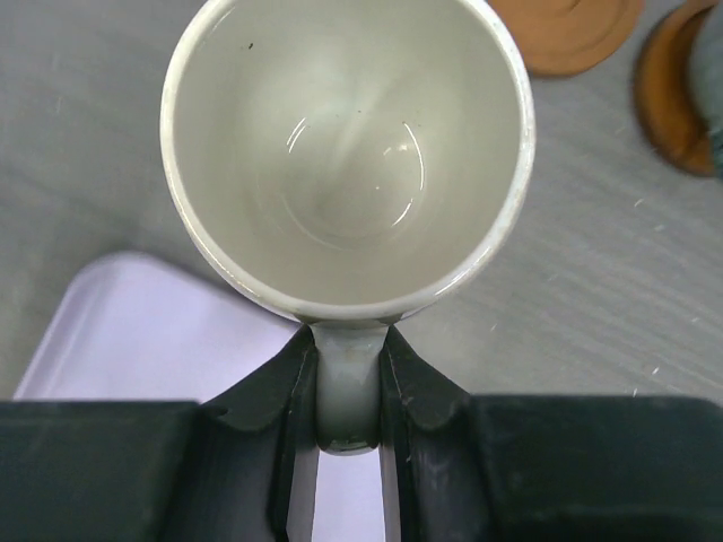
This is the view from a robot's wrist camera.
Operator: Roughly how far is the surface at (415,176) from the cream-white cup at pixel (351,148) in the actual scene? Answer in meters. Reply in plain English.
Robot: The surface at (415,176) and the cream-white cup at pixel (351,148) are 0.024 m apart.
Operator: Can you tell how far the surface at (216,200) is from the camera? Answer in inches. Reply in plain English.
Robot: In this image, the depth of the surface at (216,200) is roughly 4.5 in.
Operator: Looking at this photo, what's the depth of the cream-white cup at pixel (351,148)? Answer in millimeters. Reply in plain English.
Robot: From the viewpoint of this photo, the cream-white cup at pixel (351,148) is 153 mm away.
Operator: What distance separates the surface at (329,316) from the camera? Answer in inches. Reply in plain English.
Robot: The estimated depth of the surface at (329,316) from the camera is 3.9 in.
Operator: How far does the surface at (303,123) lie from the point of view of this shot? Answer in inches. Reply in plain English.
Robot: In camera coordinates, the surface at (303,123) has a depth of 5.7 in.
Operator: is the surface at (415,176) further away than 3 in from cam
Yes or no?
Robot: Yes
